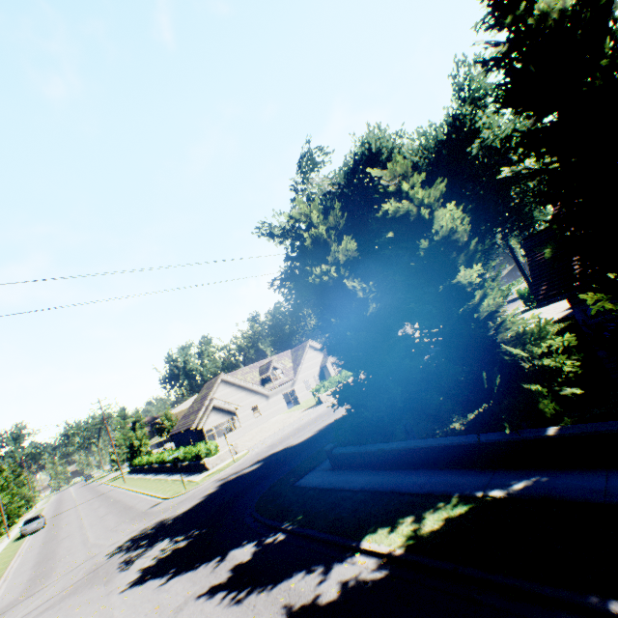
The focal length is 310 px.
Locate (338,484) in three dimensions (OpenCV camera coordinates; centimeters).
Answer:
(106, 631, 1112)

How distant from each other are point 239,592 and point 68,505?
57.1 meters

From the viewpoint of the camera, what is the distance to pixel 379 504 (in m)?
8.59

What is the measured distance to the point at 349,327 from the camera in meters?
11.6

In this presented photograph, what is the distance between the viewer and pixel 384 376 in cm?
1116

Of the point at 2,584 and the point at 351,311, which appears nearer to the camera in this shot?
the point at 351,311

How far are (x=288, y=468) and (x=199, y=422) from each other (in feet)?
69.1

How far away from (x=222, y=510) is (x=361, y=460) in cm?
733

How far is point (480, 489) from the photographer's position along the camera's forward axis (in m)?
7.34

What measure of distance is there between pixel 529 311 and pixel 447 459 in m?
29.9

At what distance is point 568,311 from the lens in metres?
23.3

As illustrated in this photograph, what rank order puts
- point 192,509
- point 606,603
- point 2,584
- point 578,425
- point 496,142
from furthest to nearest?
1. point 2,584
2. point 192,509
3. point 496,142
4. point 578,425
5. point 606,603

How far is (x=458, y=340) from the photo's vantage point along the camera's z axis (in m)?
8.98

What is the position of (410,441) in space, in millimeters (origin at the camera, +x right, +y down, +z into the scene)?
(3274, 4267, 9930)

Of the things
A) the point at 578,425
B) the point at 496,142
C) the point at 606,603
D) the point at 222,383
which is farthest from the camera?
the point at 222,383

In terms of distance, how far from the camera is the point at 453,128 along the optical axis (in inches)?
495

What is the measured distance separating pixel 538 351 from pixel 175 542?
50.1ft

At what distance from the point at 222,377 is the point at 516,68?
3748cm

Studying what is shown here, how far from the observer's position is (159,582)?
1002cm

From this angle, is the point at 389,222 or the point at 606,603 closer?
the point at 606,603

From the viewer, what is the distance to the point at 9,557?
25688mm

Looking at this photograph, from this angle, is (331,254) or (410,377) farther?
(331,254)

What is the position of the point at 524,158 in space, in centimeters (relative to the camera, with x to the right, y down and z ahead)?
(511, -356, 732)
